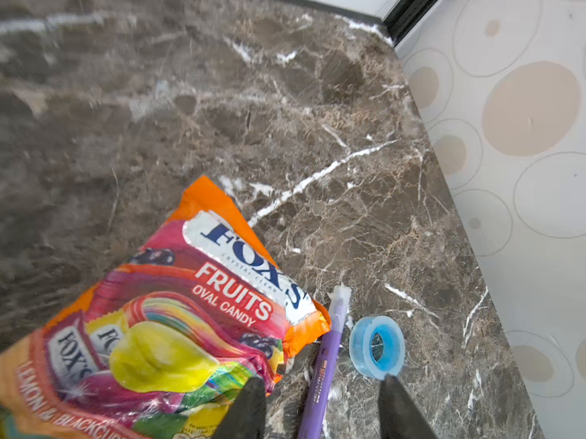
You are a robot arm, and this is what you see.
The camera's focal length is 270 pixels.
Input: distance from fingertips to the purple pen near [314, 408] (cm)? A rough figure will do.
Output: 12 cm.
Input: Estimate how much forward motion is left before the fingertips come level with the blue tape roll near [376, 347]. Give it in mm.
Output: 111 mm.
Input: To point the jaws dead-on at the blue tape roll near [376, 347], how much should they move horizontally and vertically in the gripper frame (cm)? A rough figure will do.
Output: 5 cm to the right, 10 cm down.
